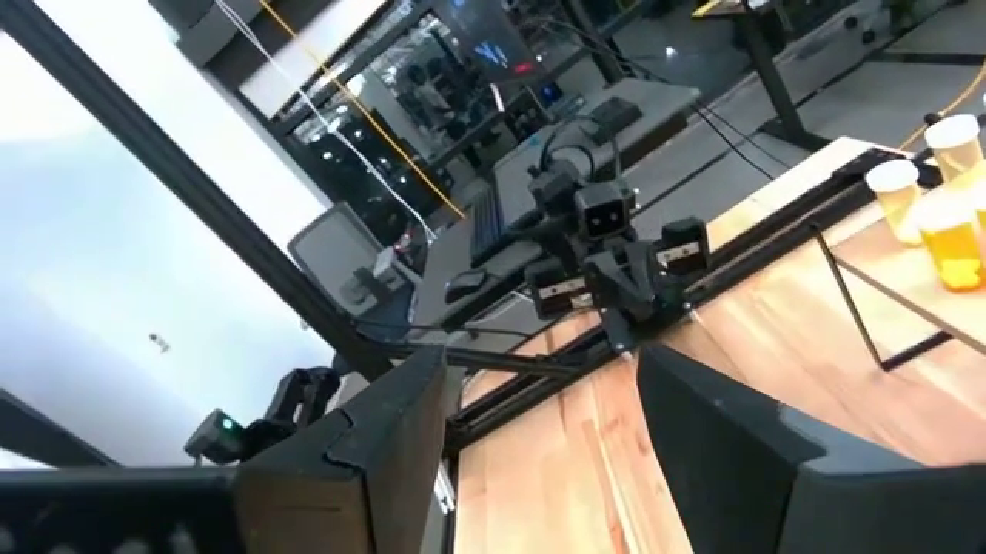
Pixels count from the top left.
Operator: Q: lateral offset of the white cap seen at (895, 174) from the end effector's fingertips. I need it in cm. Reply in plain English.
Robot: Measured sideways from the fingers, the position of the white cap seen at (895, 174) is 26.2cm to the right.
